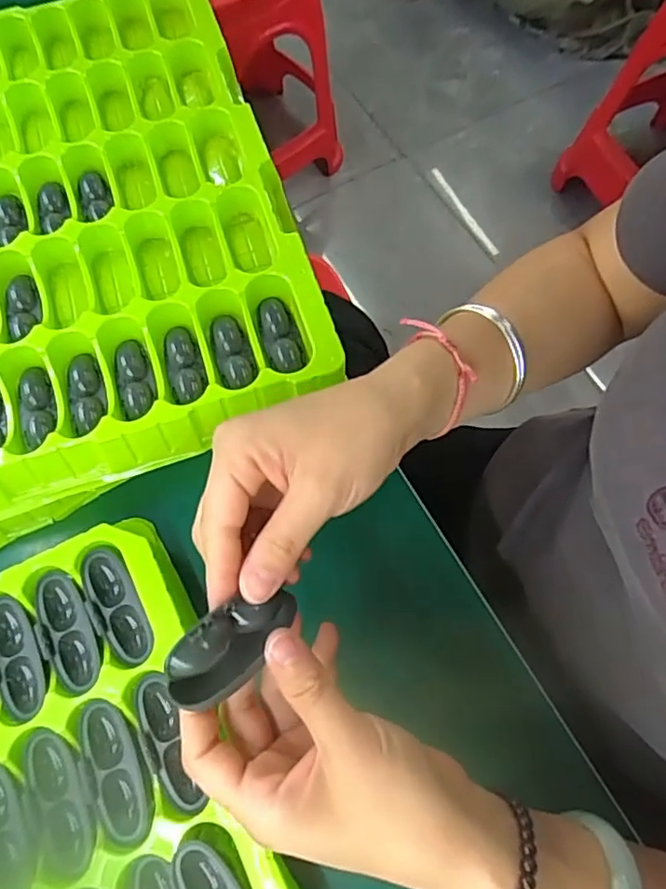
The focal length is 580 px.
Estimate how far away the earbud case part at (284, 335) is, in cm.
35.9
